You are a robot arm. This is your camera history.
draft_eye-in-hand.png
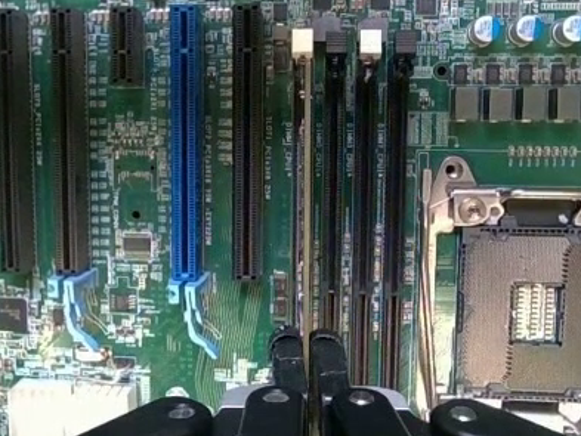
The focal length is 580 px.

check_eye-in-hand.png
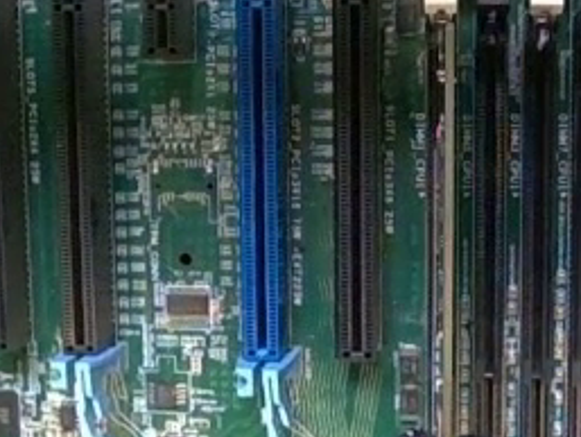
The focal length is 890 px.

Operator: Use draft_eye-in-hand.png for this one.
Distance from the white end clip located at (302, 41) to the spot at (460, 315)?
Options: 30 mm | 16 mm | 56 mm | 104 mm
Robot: 104 mm
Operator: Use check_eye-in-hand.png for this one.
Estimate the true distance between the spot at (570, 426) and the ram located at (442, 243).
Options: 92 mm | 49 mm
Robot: 49 mm
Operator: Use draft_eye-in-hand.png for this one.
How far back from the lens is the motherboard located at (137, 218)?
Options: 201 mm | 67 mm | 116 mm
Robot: 201 mm
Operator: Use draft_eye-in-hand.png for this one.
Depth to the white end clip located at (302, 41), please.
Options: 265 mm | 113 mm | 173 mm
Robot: 173 mm
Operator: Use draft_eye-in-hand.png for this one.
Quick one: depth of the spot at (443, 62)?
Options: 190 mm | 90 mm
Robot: 190 mm
